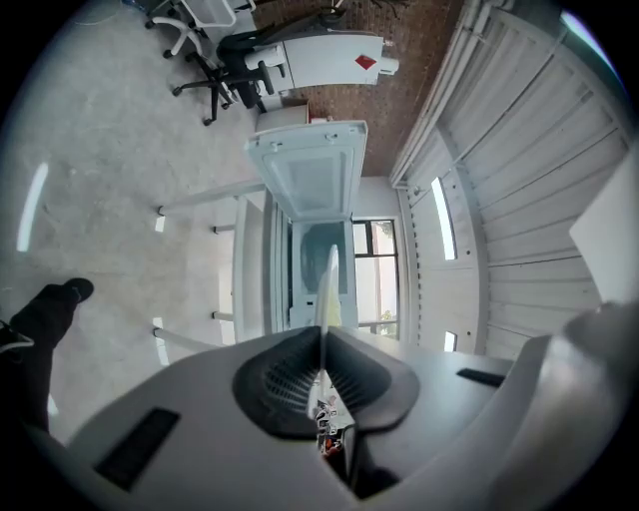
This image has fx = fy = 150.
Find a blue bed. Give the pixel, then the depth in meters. Can't see any blue bed.
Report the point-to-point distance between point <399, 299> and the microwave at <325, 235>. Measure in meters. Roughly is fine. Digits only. 3.3
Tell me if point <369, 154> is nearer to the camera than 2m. No.
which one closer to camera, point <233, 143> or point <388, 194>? point <233, 143>
